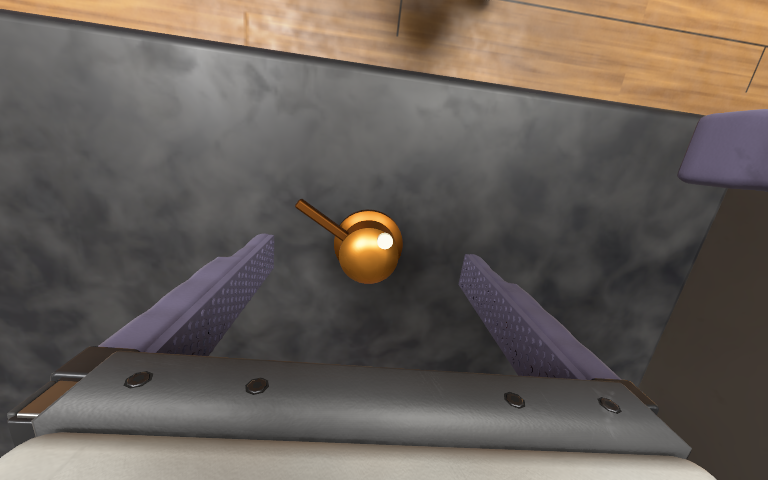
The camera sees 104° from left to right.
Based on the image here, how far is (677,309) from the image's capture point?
108.0 cm

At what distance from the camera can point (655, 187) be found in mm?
290

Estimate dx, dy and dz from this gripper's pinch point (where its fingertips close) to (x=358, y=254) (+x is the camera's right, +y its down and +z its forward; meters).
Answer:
(-0.011, -0.003, 0.027)

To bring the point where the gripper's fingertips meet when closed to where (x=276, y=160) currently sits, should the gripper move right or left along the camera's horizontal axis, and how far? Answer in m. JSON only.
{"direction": "left", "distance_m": 0.084}

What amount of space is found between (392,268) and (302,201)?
0.088 meters

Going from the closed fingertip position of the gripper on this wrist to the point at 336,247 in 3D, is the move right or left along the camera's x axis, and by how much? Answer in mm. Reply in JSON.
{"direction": "left", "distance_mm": 33}

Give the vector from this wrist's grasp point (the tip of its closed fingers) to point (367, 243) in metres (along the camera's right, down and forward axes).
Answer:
(-0.003, -0.012, 0.025)

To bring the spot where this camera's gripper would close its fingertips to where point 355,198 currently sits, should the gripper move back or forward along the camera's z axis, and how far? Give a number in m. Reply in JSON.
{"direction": "forward", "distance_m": 0.069}

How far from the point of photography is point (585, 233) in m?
0.300

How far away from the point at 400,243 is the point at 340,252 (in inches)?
2.34

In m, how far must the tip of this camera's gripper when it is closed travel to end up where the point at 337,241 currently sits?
0.069

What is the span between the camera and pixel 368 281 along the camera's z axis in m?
0.246

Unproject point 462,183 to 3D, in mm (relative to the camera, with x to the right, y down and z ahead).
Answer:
(72, -52, 278)

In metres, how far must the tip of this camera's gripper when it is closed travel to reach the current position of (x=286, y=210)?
0.113

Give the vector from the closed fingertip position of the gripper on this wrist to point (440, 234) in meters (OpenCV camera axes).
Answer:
(0.064, -0.020, 0.084)

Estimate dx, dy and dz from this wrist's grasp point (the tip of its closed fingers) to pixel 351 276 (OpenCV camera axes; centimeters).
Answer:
(-1.7, 1.5, 3.7)

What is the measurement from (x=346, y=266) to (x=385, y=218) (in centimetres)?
5.6

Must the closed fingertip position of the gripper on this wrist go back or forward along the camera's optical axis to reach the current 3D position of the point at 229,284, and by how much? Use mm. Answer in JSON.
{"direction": "back", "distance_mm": 74}

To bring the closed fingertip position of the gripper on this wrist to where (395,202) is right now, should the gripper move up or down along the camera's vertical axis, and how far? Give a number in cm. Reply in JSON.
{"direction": "up", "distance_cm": 4.9}

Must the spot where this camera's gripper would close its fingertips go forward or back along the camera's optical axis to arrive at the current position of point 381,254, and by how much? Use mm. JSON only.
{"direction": "forward", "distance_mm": 28}
